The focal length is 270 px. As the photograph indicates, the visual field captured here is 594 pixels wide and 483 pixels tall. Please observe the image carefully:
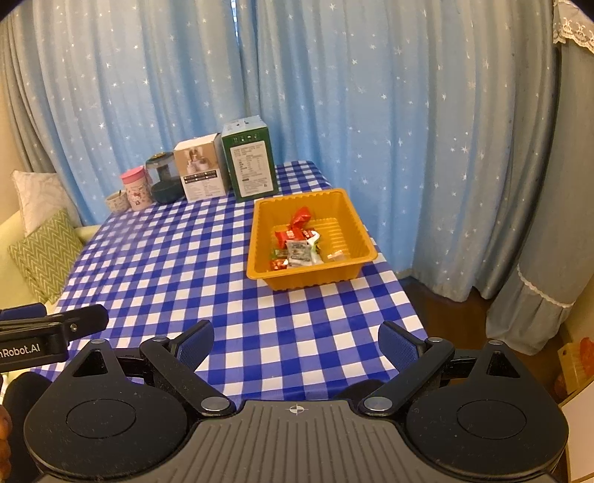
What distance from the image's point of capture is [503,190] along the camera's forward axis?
0.913 m

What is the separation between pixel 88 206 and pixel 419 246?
1817 millimetres

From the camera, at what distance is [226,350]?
40.5cm

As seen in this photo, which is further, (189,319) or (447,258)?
(447,258)

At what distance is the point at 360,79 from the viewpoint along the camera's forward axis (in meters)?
0.804

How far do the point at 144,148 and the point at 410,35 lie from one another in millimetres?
1162

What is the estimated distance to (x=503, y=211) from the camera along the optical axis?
0.962m

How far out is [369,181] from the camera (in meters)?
1.062

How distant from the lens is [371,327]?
0.405 meters

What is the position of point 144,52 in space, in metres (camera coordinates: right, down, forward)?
(-0.594, -0.805, 0.758)

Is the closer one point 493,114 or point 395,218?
point 493,114

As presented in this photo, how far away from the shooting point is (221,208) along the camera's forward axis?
0.759m

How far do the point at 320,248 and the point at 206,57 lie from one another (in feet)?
2.486

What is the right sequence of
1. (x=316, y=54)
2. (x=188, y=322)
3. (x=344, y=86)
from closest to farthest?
(x=188, y=322) → (x=316, y=54) → (x=344, y=86)

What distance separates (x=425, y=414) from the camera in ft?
0.164

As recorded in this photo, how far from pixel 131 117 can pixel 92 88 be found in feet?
0.937

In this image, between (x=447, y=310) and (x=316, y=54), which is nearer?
(x=316, y=54)

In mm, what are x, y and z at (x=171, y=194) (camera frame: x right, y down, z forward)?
(-410, -205, 844)

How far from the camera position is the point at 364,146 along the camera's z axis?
3.187 ft

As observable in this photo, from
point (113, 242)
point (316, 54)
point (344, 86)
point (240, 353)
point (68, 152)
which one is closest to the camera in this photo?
point (240, 353)

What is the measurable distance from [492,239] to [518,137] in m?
0.500

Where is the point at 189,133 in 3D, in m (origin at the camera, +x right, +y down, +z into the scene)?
(-0.431, -0.505, 1.003)

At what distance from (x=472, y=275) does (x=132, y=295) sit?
4.505 feet
